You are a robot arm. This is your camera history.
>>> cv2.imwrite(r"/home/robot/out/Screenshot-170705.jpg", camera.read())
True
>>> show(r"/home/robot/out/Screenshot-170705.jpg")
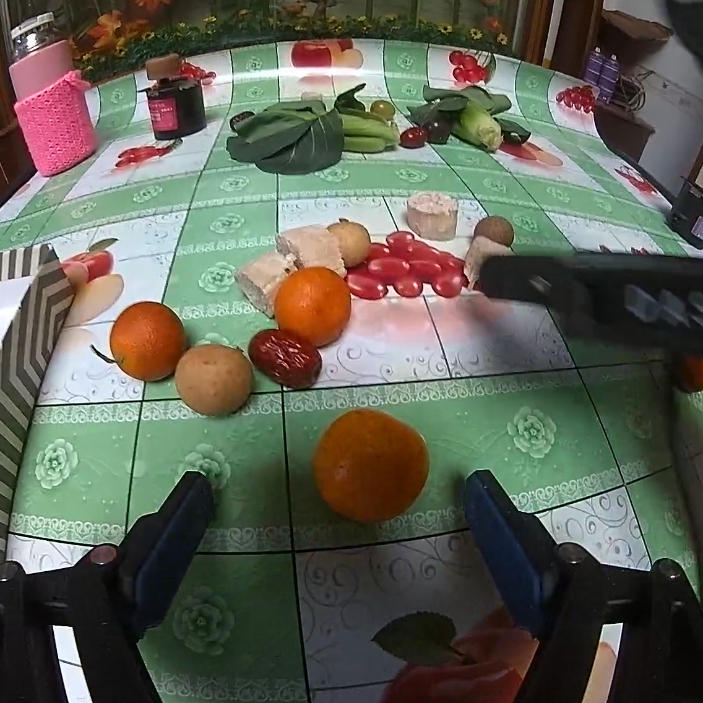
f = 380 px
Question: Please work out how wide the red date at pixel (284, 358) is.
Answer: 0.018 meters.

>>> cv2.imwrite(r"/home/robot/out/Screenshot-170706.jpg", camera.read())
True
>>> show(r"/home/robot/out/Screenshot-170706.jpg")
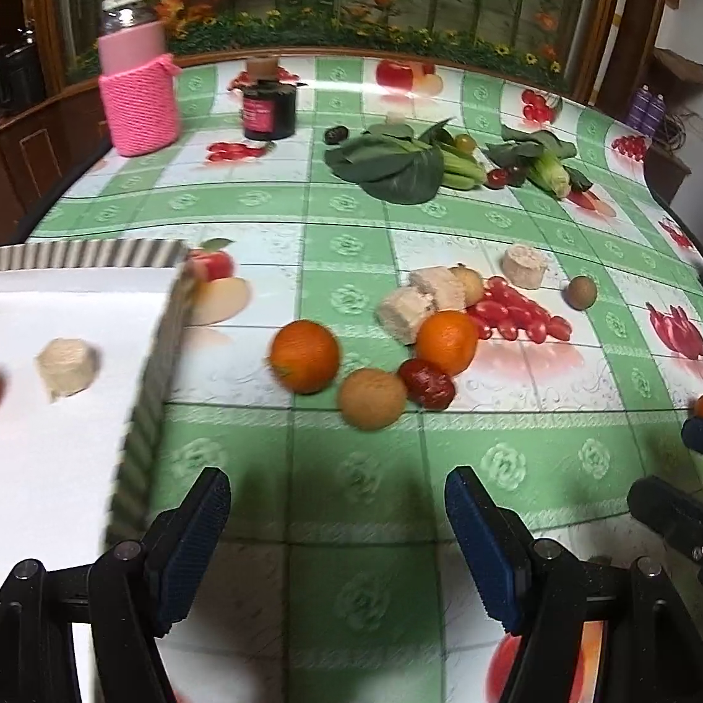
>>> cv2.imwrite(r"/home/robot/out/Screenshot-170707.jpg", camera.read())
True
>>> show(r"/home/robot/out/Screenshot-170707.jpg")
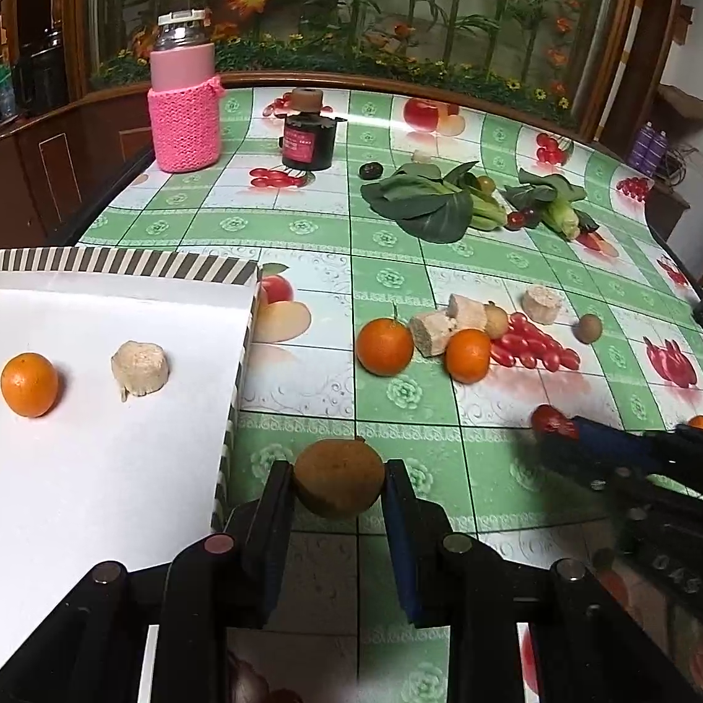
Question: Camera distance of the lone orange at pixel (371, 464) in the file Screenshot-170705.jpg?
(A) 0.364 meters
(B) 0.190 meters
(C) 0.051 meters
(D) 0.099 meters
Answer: D

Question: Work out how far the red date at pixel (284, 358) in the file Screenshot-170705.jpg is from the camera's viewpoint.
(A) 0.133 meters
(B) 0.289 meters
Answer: A

